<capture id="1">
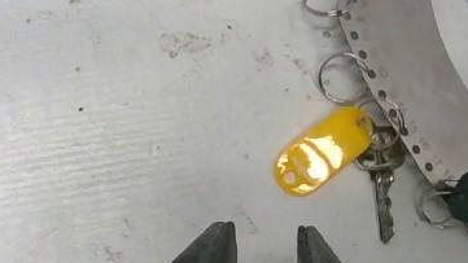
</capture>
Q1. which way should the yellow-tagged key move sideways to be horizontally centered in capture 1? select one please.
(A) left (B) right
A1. A

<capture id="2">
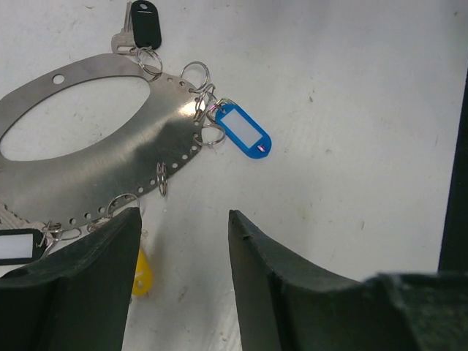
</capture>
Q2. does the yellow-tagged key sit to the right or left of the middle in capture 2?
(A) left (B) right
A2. A

